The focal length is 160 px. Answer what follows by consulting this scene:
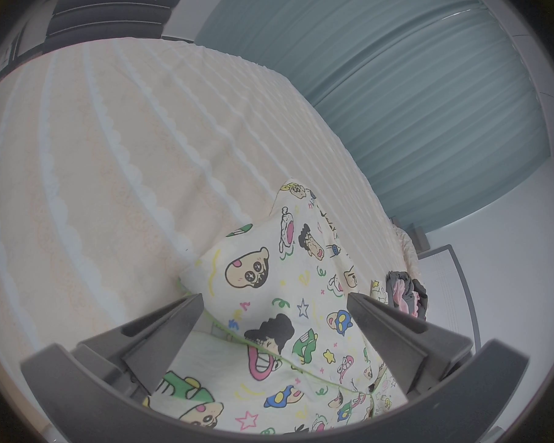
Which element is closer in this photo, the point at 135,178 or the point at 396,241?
the point at 135,178

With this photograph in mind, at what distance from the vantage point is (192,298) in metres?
0.086

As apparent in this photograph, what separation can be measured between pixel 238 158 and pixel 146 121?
14.0 centimetres

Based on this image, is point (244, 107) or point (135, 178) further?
point (244, 107)

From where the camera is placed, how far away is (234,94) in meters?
0.311

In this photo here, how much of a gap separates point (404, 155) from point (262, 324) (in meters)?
1.553

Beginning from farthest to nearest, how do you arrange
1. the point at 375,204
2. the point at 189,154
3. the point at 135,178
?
the point at 375,204, the point at 189,154, the point at 135,178

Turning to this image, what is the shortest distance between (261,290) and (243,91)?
1.538 feet

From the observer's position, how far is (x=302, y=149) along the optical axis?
423mm

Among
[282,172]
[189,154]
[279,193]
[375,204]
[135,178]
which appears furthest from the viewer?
[375,204]

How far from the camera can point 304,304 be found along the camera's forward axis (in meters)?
0.196

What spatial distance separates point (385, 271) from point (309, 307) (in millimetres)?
519

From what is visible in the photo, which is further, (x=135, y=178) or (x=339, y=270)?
(x=339, y=270)

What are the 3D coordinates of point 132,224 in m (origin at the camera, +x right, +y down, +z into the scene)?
(-0.123, 0.002, 0.106)

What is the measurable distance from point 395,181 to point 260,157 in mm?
1457

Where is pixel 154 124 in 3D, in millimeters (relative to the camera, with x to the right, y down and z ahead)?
(-154, -122, 148)

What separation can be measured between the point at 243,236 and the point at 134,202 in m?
0.118

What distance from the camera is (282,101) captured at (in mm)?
533

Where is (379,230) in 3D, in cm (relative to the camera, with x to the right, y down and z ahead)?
(51.5, 4.7, 71.4)

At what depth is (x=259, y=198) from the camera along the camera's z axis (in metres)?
0.226

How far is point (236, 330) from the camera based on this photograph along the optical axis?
0.127 m

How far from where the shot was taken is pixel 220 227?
16.7cm

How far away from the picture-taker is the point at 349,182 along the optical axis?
25.34 inches
